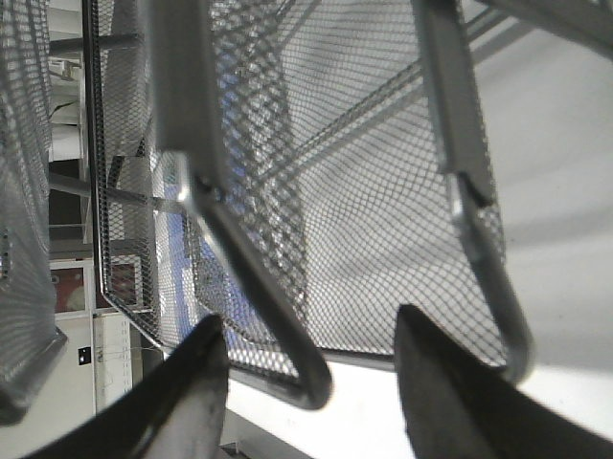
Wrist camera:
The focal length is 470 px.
What's the distance from my viewpoint to the spot at pixel (x=556, y=389)? Measure in cm. No need to be exact. Return JSON.

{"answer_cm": 17}

Tell me: the spot at pixel (x=578, y=129) or the spot at pixel (x=434, y=261), which is nearer the camera? Return JSON.

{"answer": "spot at pixel (x=578, y=129)"}

I want to know how far the spot at pixel (x=35, y=349) is from the camera. Measure in cm. No need to be exact. Return JSON.

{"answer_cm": 14}

How long would a straight line from the spot at pixel (x=35, y=349) to the spot at pixel (x=179, y=151) be? Measure in cm. No need to be exact. Return JSON.

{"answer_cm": 11}

